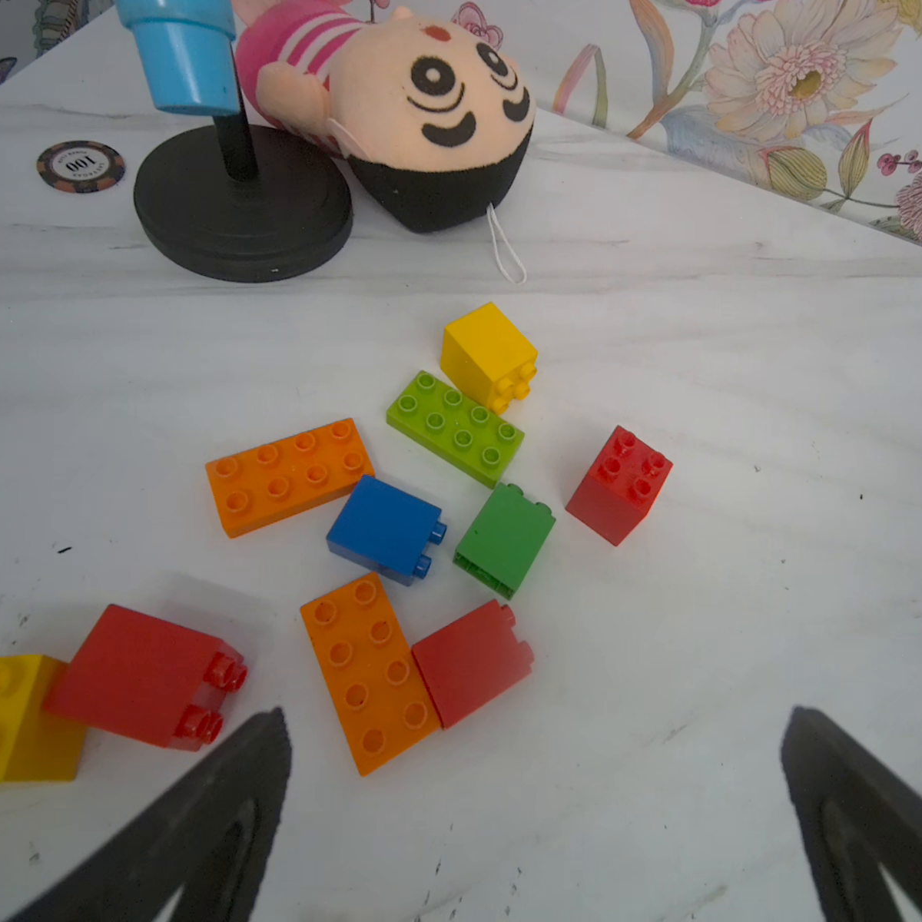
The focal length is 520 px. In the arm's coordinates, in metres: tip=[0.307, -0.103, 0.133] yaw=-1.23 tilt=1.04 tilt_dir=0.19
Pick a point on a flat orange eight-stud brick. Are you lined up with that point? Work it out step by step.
Flat orange eight-stud brick: at (365, 669)
Spot straight below the gripper: (461, 767)
Offset right in the image ≈ -0.040 m
Offset up in the image ≈ 0.030 m
Image right, in the arm's axes = (cos(yaw), sin(yaw)) = (cos(-1.23), sin(-1.23)) = (0.334, -0.942)
Image up, in the arm's axes = (-sin(yaw), cos(yaw)) = (0.942, 0.334)
Move = offset right × image right + offset up × image up = -0.040 × (0.334, -0.942) + 0.030 × (0.942, 0.334) = (0.015, 0.048) m
Goal = tip + move = (0.307, -0.103) + (0.015, 0.048) = (0.322, -0.055) m
Length of the move = √(0.015² + 0.048²) = 0.050 m
Lined up (within 0.02 m)? 0.050 ≥ 0.02, so no
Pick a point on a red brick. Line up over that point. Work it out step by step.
Red brick: at (474, 673)
Spot straight below the gripper: (461, 767)
Offset right in the image ≈ 0.001 m
Offset up in the image ≈ 0.029 m
Image right, in the arm's axes = (cos(yaw), sin(yaw)) = (cos(-1.23), sin(-1.23)) = (0.334, -0.942)
Image up, in the arm's axes = (-sin(yaw), cos(yaw)) = (0.942, 0.334)
Move = offset right × image right + offset up × image up = 0.001 × (0.334, -0.942) + 0.029 × (0.942, 0.334) = (0.028, 0.009) m
Goal = tip + move = (0.307, -0.103) + (0.028, 0.009) = (0.335, -0.094) m
Length of the move = √(0.028² + 0.009²) = 0.029 m
Already lined up (within 0.02 m)? 0.029 ≥ 0.02, so no
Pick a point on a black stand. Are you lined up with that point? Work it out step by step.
Black stand: at (242, 208)
Spot straight below the gripper: (461, 767)
Offset right in the image ≈ -0.139 m
Offset up in the image ≈ 0.245 m
Image right, in the arm's axes = (cos(yaw), sin(yaw)) = (cos(-1.23), sin(-1.23)) = (0.334, -0.942)
Image up, in the arm's axes = (-sin(yaw), cos(yaw)) = (0.942, 0.334)
Move = offset right × image right + offset up × image up = -0.139 × (0.334, -0.942) + 0.245 × (0.942, 0.334) = (0.184, 0.213) m
Goal = tip + move = (0.307, -0.103) + (0.184, 0.213) = (0.491, 0.110) m
Length of the move = √(0.184² + 0.213²) = 0.281 m
Lined up (within 0.02 m)? 0.281 ≥ 0.02, so no
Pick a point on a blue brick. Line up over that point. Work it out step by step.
Blue brick: at (387, 528)
Spot straight below the gripper: (461, 767)
Offset right in the image ≈ -0.040 m
Offset up in the image ≈ 0.082 m
Image right, in the arm's axes = (cos(yaw), sin(yaw)) = (cos(-1.23), sin(-1.23)) = (0.334, -0.942)
Image up, in the arm's axes = (-sin(yaw), cos(yaw)) = (0.942, 0.334)
Move = offset right × image right + offset up × image up = -0.040 × (0.334, -0.942) + 0.082 × (0.942, 0.334) = (0.064, 0.065) m
Goal = tip + move = (0.307, -0.103) + (0.064, 0.065) = (0.371, -0.038) m
Length of the move = √(0.064² + 0.065²) = 0.091 m
Already lined up (within 0.02 m)? 0.091 ≥ 0.02, so no
